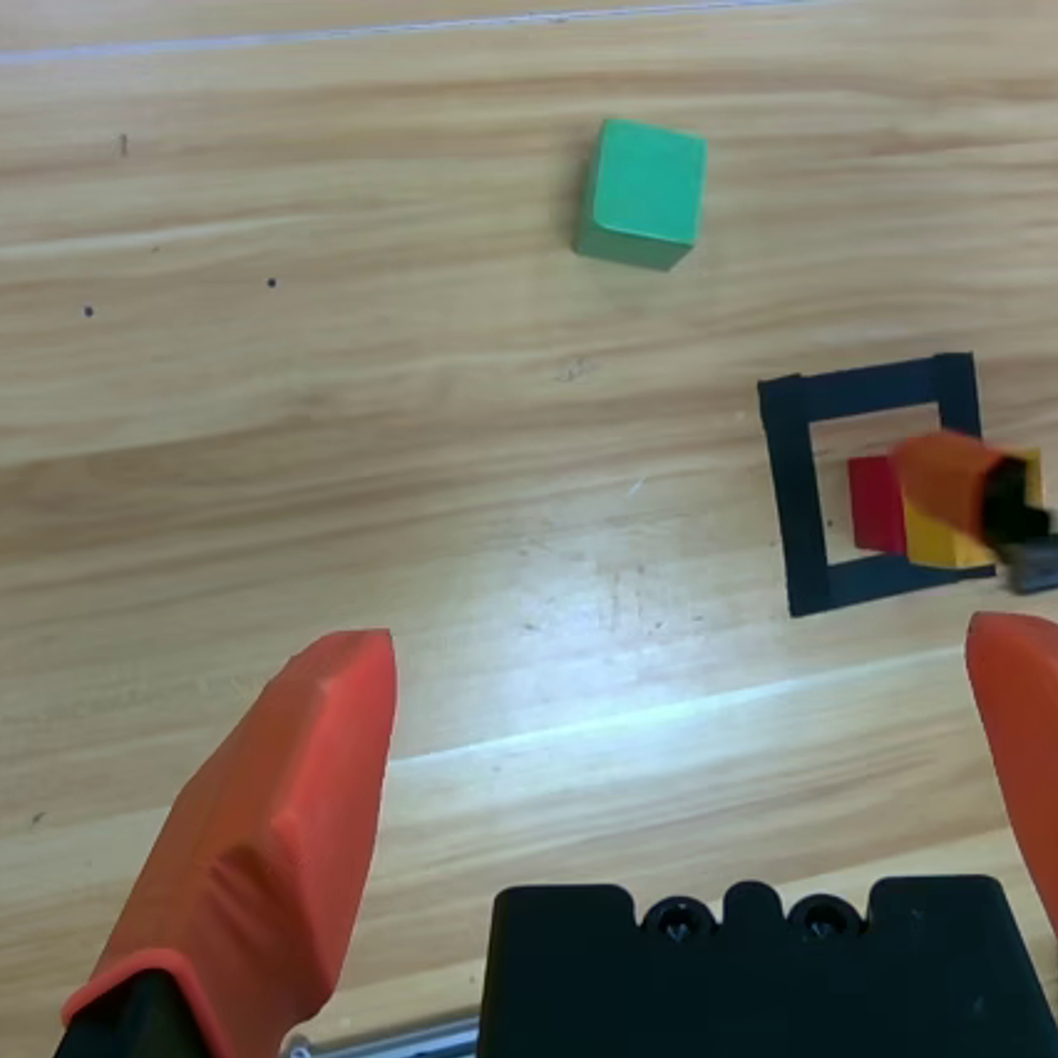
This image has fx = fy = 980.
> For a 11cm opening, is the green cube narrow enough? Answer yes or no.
Yes
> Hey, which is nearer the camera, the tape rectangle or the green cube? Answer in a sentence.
Out of the tape rectangle and the green cube, closest to the camera is the green cube.
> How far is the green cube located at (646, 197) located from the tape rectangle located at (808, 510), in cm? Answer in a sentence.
A straight line from the green cube to the tape rectangle would be 14.7cm long.
